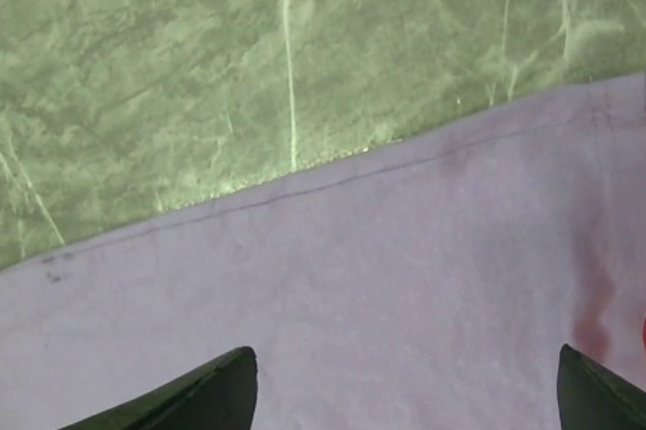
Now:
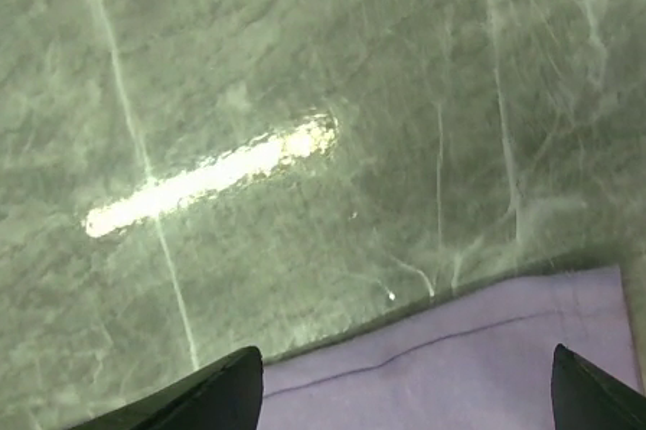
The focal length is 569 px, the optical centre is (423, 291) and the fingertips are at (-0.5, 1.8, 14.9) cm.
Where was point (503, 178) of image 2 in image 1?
[559, 1]
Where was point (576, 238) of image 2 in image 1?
[612, 58]
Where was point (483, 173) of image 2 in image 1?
out of view
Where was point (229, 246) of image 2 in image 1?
[337, 50]
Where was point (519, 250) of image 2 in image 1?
[566, 65]
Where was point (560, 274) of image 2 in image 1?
[596, 83]
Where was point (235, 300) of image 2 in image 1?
[334, 98]
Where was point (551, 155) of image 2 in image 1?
out of view
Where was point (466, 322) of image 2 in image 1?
[516, 123]
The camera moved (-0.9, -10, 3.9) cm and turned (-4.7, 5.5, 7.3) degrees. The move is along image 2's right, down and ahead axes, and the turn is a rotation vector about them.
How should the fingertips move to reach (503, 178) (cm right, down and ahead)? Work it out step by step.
In image 1: (559, 1)
Lens distortion: small
With the camera's turn undone = (559, 1) rotated by (4.7, -5.5, -7.3) degrees = (466, -68)
Disparity in y = -68 - 178 = -246 px
Pixels from centre = -68 - 291 = -359 px
Depth = (focal length × move down - pixels from centre × move ahead) / disparity = (569 × (-10) - (-359) × 3.9) / (-246) = (-5690 - (-1400.1)) / (-246) = -4289.9 / (-246) = 17.4 cm
Right of the camera = (x - centre x) × depth / focal length = (503 - 423) × 17.4 / 569 = 2.4 cm
Down from the camera = (y - centre y) × depth / focal length = (178 - 291) × 17.4 / 569 = -3.5 cm
From the fingertips = (right, down, depth) - fingertips = (2.4, -3.5, 17.4) - (-0.5, 1.8, 14.9) = (2.9, -5.3, 2.5) cm
Between the fingers? no
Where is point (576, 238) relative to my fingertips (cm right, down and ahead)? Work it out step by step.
In image 1: (612, 58)
Lens distortion: small
With the camera's turn undone = (612, 58) rotated by (4.7, -5.5, -7.3) degrees = (525, -11)
Disparity in y = -11 - 238 = -249 px
Pixels from centre = -11 - 291 = -302 px
Depth = (focal length × move down - pixels from centre × move ahead) / disparity = (569 × (-10) - (-302) × 3.9) / (-249) = (-5690 - (-1177.8)) / (-249) = -4512.2 / (-249) = 18.1 cm
Right of the camera = (x - centre x) × depth / focal length = (576 - 423) × 18.1 / 569 = 4.9 cm
Down from the camera = (y - centre y) × depth / focal length = (238 - 291) × 18.1 / 569 = -1.7 cm
From the fingertips = (right, down, depth) - fingertips = (4.9, -1.7, 18.1) - (-0.5, 1.8, 14.9) = (5.4, -3.5, 3.2) cm
Between the fingers? no
